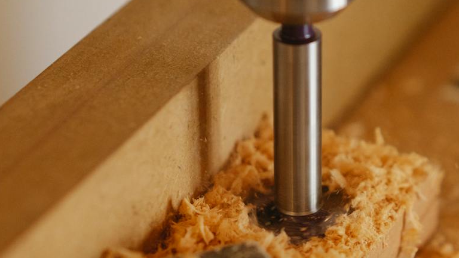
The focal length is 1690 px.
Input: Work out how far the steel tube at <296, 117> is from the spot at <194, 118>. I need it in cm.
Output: around 3.9 cm
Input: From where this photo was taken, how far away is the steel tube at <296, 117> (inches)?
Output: around 19.4 in
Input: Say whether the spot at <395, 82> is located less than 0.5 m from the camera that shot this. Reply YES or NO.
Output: NO
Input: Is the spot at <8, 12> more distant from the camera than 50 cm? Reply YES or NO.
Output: YES
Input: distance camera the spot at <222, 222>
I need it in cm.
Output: around 50.5 cm
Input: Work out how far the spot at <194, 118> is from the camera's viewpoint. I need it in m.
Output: around 0.516 m
